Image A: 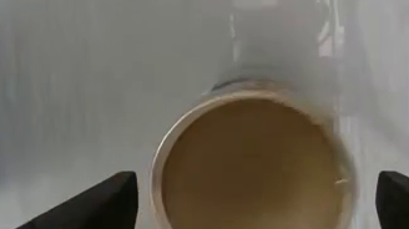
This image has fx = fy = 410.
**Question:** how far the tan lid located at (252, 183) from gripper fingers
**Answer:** 0.4 centimetres

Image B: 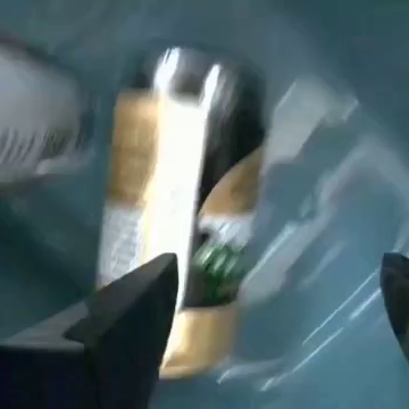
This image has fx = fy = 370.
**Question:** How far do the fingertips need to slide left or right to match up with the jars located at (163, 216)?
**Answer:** left: 3.7 centimetres

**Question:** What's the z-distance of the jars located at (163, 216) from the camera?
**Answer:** 11.4 centimetres

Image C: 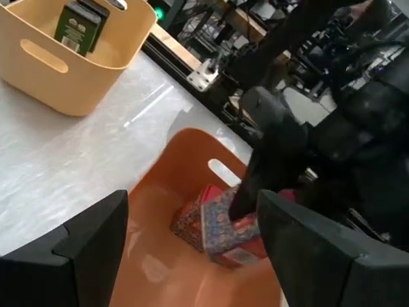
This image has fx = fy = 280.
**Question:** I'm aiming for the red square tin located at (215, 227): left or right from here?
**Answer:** right

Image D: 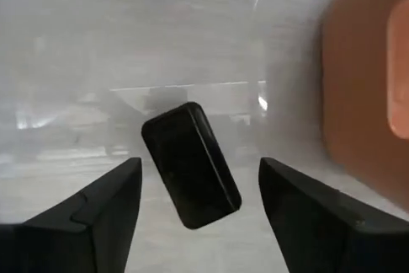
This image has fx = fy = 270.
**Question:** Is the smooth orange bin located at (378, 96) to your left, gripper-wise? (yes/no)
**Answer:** no

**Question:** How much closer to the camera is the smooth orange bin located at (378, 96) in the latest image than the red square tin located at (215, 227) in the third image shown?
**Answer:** 11.9 centimetres

